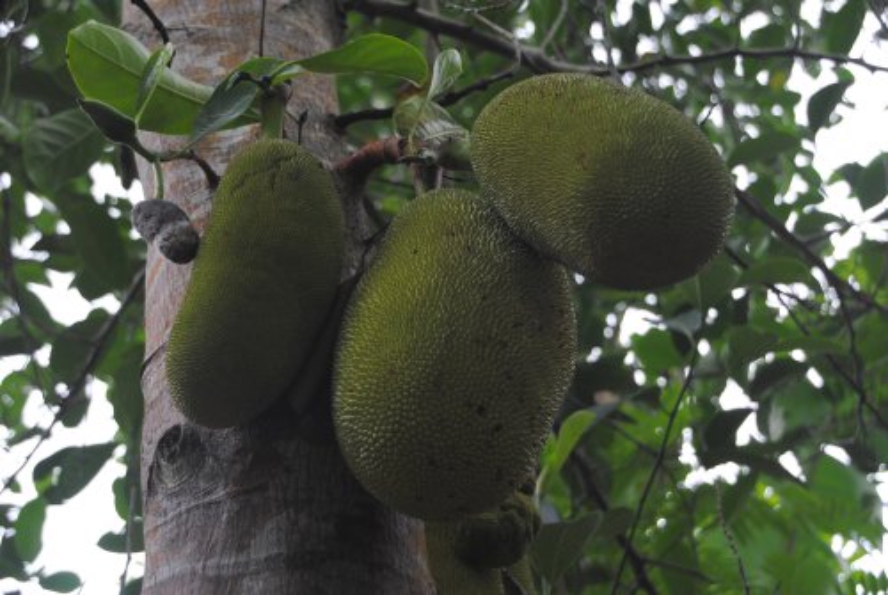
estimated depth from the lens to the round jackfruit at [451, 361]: 1.49 m
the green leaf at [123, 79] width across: 0.07 m
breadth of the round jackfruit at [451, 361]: 0.21 m
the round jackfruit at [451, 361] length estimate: 0.30 m
